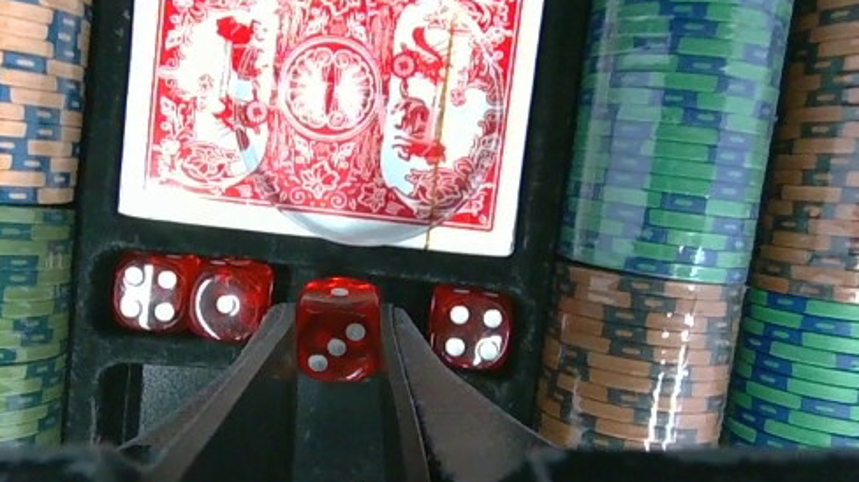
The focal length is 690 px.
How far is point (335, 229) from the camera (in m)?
0.156
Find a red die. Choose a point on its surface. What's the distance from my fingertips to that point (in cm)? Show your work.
Where the fingertips would meet: pixel (339, 325), depth ~ 14.9 cm
Red die: pixel (338, 310), depth ~ 13.7 cm
Forward = object depth - fingertip depth = 13.7 - 14.9 = -1.2 cm
Right of the fingertips ~ 0.0 cm
Down from the fingertips ~ -0.4 cm
Total distance = sqrt(forward**2 + right**2 + down**2) = sqrt((-1.2)**2 + 0.0**2 + (-0.4)**2) = 1.3 cm
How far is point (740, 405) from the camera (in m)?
0.155
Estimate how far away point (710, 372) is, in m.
0.140
